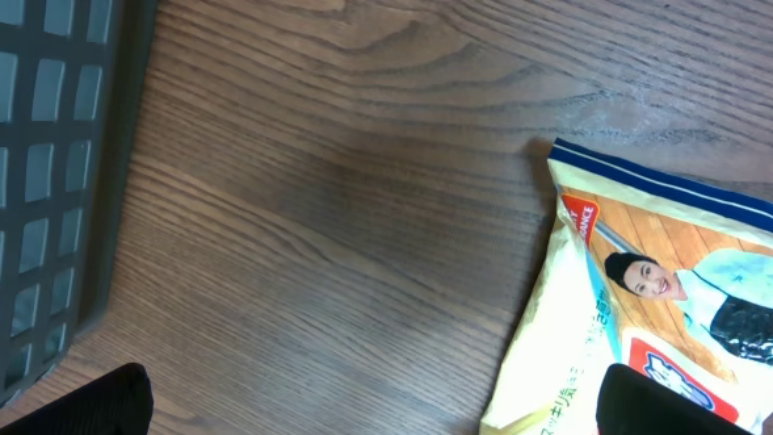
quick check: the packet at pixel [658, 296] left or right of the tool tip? right
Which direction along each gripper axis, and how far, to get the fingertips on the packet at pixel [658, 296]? 14.7 cm to the right, 4.7 cm down, 10.7 cm forward
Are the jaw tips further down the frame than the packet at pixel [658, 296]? yes
